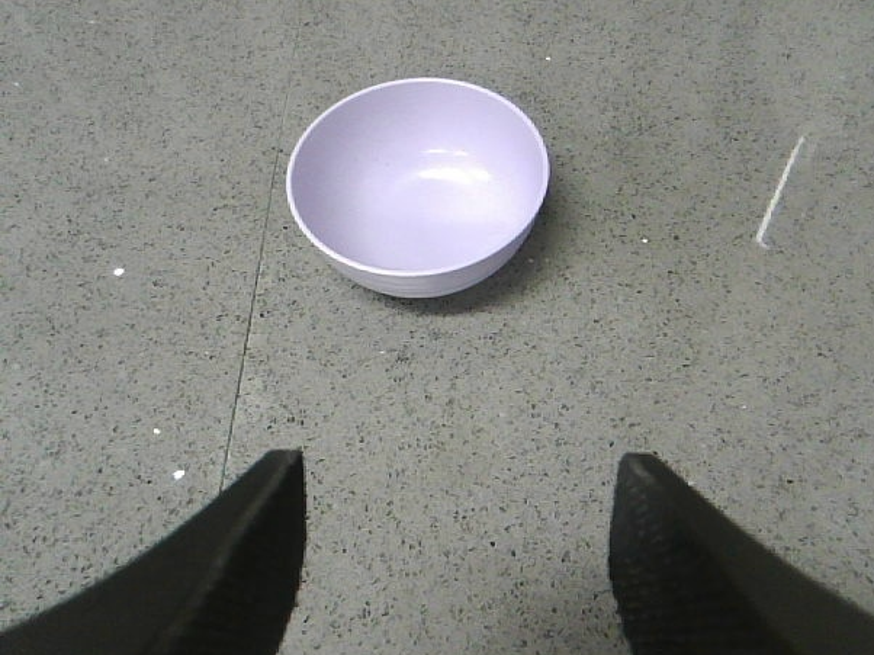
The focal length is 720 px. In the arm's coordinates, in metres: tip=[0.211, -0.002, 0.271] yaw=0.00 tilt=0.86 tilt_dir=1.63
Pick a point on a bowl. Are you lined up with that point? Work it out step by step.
Bowl: pixel (417, 179)
Where the gripper would land, going straight down: (484, 626)
Offset right in the image ≈ -0.039 m
Offset up in the image ≈ 0.240 m
Image right, in the arm's axes = (cos(yaw), sin(yaw)) = (cos(0.00), sin(0.00)) = (1.000, 0.000)
Image up, in the arm's axes = (-sin(yaw), cos(yaw)) = (0.000, 1.000)
Move = offset right × image right + offset up × image up = -0.039 × (1.000, 0.000) + 0.240 × (0.000, 1.000) = (-0.039, 0.240) m
Target = tip + move = (0.211, -0.002) + (-0.039, 0.240) = (0.172, 0.238) m
Distance to move = √((-0.039)² + 0.240²) = 0.243 m
Lined up (within 0.02 m)? 0.243 ≥ 0.02, so no
